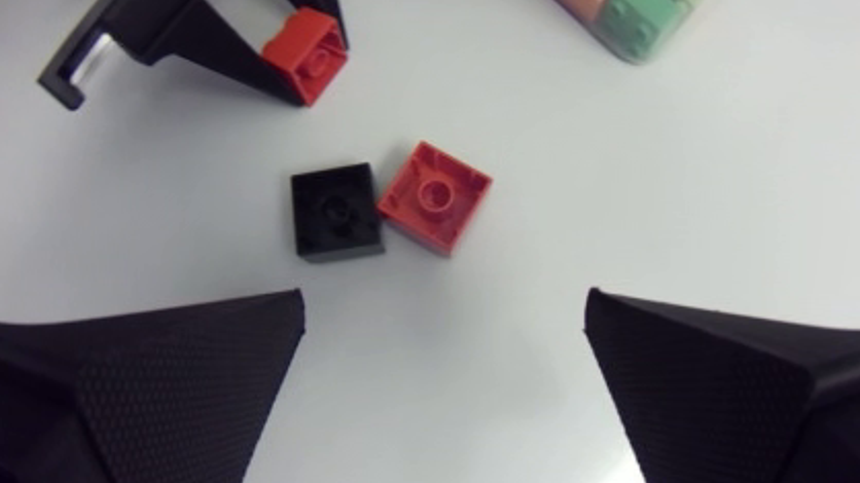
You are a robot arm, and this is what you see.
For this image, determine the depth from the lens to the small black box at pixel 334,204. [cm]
Approximately 17.3 cm.

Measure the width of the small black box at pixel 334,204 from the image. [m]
Approximately 0.032 m.

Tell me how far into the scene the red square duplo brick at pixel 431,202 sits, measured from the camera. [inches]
Approximately 7.0 in.

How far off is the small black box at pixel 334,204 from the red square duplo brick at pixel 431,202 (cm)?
Approximately 3.7 cm.

